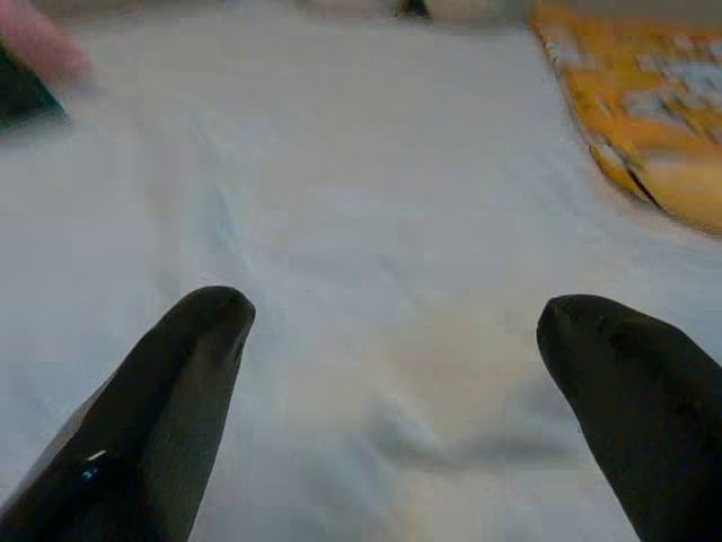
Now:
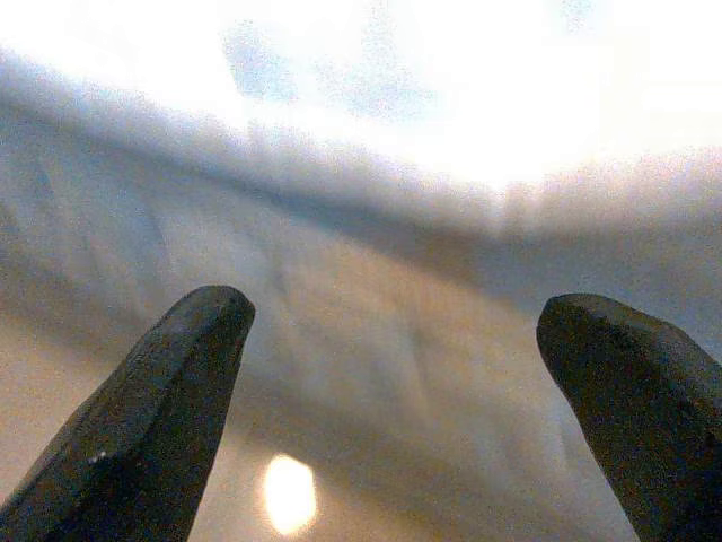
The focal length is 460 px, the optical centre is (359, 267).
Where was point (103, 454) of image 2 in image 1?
on the gripper
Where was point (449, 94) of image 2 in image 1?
out of view
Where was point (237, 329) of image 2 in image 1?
on the gripper
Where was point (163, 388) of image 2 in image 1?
on the gripper
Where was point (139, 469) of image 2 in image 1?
on the gripper
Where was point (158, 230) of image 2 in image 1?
out of view
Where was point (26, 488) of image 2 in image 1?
on the gripper
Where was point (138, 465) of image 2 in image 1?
on the gripper
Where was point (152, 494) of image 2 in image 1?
on the gripper
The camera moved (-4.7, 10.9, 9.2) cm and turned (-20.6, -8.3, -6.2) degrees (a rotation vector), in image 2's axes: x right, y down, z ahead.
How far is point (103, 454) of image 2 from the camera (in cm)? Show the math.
Same point in image 1: it moves with the camera, so can't triangulate
Depth by eye: about 5.6 cm
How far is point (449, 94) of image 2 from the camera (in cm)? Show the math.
Same point in image 1: out of view, so can't triangulate
Depth by eye: about 11.6 cm
